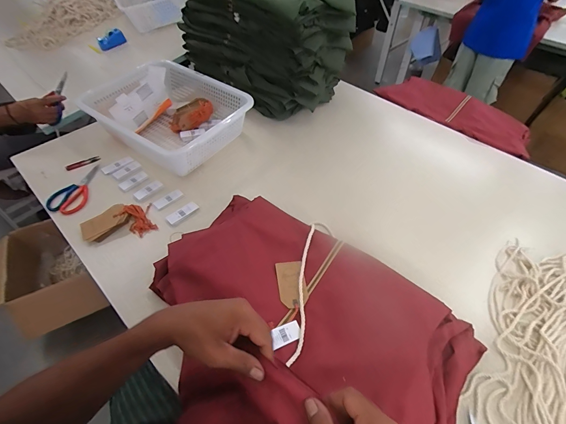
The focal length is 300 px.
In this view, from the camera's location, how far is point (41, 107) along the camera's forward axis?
968mm

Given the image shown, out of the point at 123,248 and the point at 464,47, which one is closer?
the point at 123,248

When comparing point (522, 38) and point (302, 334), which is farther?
point (522, 38)

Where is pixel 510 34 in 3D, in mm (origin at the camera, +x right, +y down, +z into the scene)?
(1247, -974, 1663)

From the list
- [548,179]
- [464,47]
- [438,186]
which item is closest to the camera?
[548,179]

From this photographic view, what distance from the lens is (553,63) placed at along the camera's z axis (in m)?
1.865

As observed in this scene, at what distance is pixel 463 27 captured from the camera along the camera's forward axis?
6.263 feet

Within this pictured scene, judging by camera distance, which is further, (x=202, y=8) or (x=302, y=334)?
(x=202, y=8)

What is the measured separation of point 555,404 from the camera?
556mm

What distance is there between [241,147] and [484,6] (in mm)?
1729

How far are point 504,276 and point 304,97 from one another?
2.536 feet

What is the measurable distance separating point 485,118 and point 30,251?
2.028 meters

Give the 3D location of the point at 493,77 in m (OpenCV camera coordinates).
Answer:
(1.239, -0.794, 1.790)

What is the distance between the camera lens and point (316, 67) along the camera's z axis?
1.017 m

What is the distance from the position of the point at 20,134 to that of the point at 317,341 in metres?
1.497

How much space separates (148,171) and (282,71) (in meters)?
0.562

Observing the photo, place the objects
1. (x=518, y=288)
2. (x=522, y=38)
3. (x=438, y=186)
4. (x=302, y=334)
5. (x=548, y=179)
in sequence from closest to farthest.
(x=302, y=334)
(x=518, y=288)
(x=548, y=179)
(x=438, y=186)
(x=522, y=38)

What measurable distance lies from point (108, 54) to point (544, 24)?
7.564ft

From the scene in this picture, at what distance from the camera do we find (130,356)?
13.16 inches

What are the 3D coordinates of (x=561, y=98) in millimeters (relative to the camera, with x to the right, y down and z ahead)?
(1728, -708, 1891)

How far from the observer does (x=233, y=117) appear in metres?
0.877

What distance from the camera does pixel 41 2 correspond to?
4.446ft

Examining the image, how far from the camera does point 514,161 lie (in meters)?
1.039
